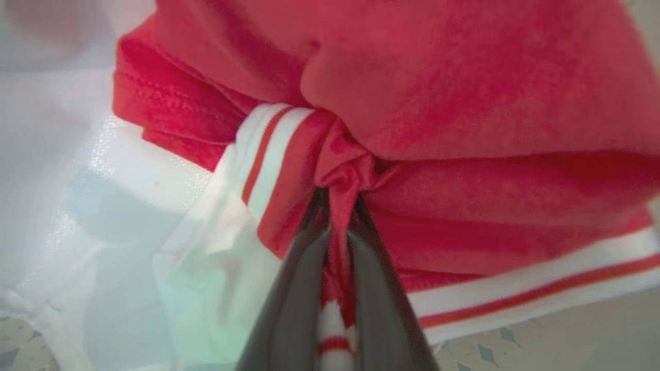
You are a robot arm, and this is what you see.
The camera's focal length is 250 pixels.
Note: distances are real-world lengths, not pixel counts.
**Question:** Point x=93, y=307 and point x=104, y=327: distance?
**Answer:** 0.01 metres

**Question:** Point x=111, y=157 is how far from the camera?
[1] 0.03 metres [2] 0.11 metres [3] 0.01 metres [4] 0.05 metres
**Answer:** [2]

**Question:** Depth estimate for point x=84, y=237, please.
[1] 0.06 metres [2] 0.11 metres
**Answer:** [2]

